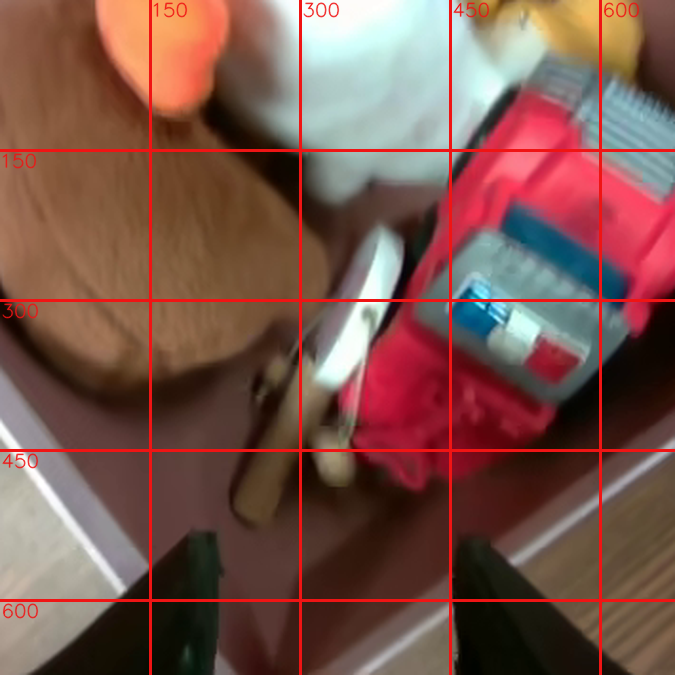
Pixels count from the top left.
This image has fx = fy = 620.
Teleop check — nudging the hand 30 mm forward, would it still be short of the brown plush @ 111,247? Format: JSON {"value": true}
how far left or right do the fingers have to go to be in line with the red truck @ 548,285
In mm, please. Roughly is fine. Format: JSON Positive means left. {"left_mm": -43}
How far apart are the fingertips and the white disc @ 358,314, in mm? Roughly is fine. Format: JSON {"value_mm": 80}
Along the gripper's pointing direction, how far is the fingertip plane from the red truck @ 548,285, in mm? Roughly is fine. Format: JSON {"value_mm": 48}
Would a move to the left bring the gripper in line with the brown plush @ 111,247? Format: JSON {"value": true}
